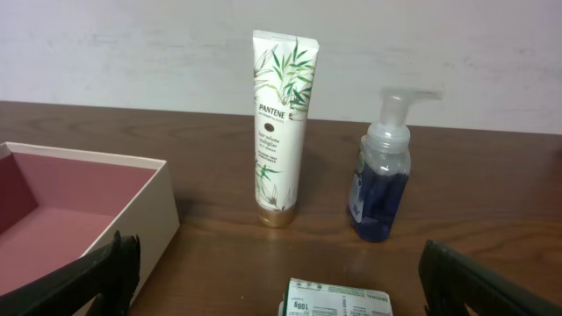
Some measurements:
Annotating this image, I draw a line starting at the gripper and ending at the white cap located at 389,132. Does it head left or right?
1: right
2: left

1

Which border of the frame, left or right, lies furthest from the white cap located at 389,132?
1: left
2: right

1

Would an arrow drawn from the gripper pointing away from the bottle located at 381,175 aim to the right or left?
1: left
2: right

1

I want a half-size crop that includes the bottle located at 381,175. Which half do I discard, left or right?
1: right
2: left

2

